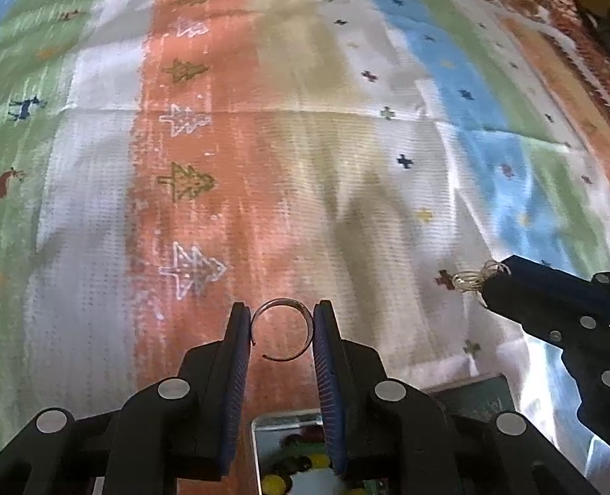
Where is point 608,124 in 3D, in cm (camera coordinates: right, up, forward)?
(60.9, 22.8, 59.9)

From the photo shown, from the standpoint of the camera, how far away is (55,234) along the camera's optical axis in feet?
0.740

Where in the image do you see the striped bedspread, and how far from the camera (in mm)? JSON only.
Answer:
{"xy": [92, 153], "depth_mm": 263}

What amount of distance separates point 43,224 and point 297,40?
323 millimetres

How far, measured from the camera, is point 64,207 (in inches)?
9.29

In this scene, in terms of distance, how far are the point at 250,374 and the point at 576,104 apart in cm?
72.7

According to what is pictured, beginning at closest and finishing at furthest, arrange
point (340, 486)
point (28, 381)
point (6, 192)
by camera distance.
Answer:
point (28, 381), point (340, 486), point (6, 192)

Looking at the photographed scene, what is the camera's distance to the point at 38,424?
0.061 meters

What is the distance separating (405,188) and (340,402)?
10.97 inches

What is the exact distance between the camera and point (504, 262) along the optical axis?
6.27 inches

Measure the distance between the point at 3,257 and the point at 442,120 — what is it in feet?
1.364

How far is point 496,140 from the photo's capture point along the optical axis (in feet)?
1.365

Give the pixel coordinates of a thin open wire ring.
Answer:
[282,330]

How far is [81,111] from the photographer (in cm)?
27.7

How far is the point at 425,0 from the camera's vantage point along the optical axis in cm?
57.6

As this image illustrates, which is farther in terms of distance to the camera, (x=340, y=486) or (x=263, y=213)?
(x=263, y=213)

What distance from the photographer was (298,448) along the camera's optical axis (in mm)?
198

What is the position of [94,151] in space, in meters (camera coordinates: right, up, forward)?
(-0.157, 0.070, 0.264)

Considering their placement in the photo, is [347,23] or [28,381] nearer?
[28,381]
